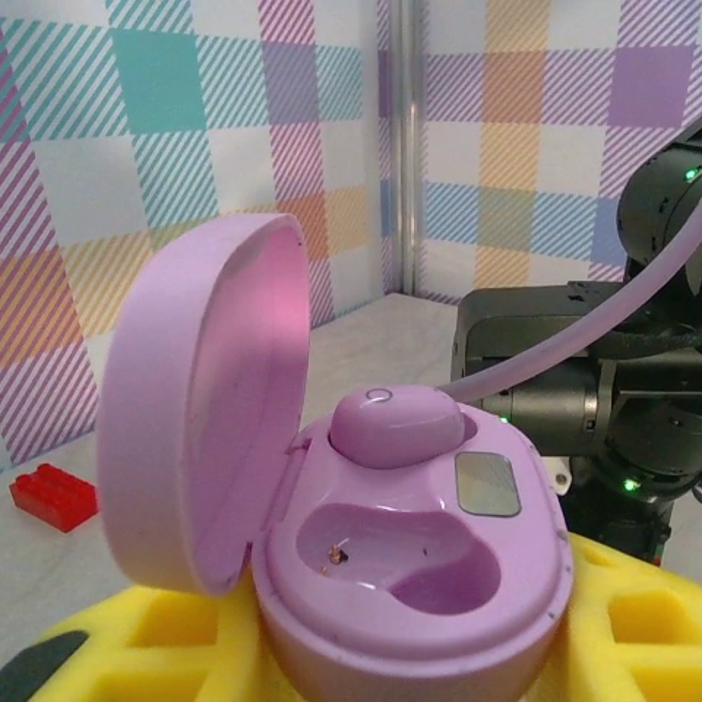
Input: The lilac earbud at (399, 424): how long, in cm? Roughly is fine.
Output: 2 cm
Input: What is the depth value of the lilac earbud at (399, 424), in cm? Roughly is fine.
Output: 8 cm
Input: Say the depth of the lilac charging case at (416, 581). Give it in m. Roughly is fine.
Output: 0.07 m
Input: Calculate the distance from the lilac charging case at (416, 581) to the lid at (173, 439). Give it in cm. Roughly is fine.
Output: 4 cm
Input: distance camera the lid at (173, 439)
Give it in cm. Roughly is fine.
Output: 5 cm
